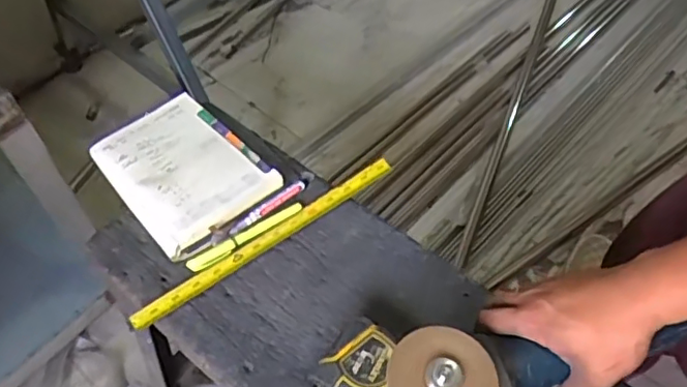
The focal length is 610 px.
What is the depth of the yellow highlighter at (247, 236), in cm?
68.8
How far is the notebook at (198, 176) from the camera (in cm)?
71.6
